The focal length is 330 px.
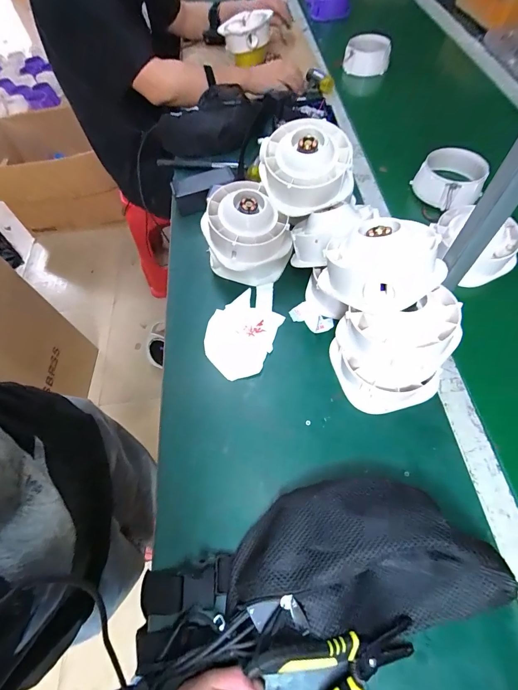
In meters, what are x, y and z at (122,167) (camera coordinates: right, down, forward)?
(-0.422, -0.549, 1.017)

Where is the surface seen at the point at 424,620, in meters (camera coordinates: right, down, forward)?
(0.160, 0.268, 0.319)

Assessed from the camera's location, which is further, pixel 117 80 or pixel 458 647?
pixel 117 80

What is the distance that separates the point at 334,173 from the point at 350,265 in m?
0.179

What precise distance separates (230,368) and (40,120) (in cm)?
164.3

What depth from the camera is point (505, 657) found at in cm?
32.8

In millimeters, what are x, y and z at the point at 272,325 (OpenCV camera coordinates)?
(21, -31, 525)

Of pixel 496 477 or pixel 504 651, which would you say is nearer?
pixel 504 651

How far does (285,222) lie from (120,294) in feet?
4.532

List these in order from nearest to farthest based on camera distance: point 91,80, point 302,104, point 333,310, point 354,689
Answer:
point 354,689, point 333,310, point 302,104, point 91,80

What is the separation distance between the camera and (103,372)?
4.517 ft

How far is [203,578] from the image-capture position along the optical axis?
35.6cm

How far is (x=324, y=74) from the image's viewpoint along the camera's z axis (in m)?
0.819

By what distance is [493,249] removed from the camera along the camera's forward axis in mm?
527

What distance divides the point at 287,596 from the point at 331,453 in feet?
0.552

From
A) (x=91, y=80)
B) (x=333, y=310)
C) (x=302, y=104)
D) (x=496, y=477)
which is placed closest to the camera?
(x=496, y=477)

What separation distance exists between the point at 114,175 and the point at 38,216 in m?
0.686

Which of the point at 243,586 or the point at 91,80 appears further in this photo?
the point at 91,80

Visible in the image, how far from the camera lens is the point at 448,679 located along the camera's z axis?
320 millimetres

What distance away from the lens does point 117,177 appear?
3.490ft

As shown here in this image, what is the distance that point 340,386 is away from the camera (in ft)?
1.561

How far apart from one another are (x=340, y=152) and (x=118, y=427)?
2.276 feet

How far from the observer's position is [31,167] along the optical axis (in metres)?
1.355
